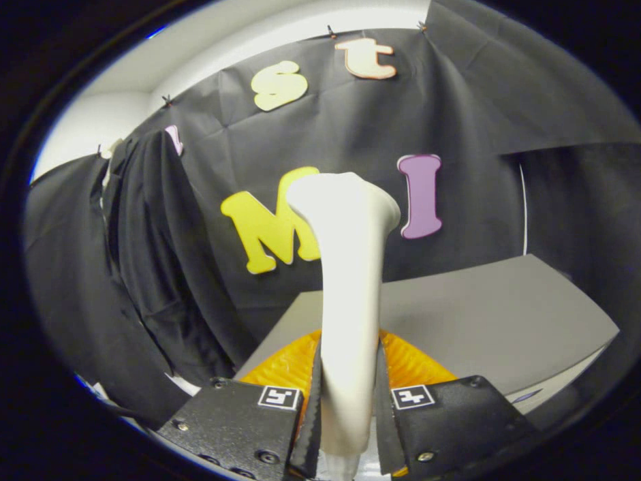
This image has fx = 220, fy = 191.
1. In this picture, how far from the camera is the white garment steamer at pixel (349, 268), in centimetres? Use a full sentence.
Relative to the camera, the white garment steamer at pixel (349, 268) sits at a depth of 12.4 centimetres.
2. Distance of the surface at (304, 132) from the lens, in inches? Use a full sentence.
The camera sees the surface at (304, 132) at a depth of 23.1 inches.
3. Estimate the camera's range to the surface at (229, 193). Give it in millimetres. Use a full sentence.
The camera sees the surface at (229, 193) at a depth of 683 millimetres.
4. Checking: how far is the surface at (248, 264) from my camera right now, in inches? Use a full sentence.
Along the camera's viewing axis, the surface at (248, 264) is 29.1 inches out.
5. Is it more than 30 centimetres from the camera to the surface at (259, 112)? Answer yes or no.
Yes
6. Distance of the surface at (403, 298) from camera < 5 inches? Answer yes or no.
No
